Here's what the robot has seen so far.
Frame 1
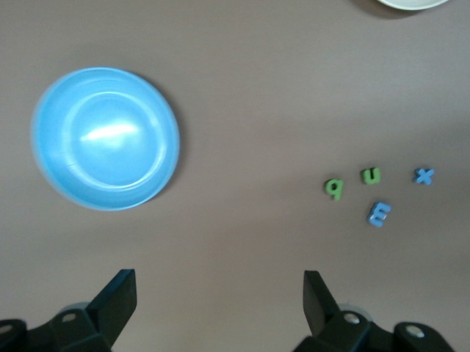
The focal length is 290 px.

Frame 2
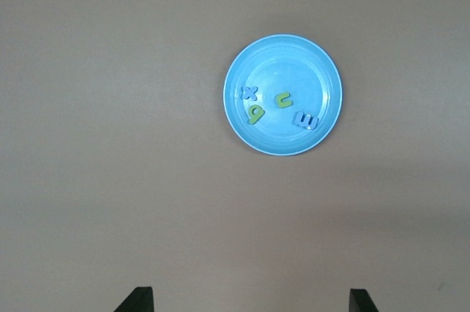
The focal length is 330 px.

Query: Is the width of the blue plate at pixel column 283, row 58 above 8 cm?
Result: yes
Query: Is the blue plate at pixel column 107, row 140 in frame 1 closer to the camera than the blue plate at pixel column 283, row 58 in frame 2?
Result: yes
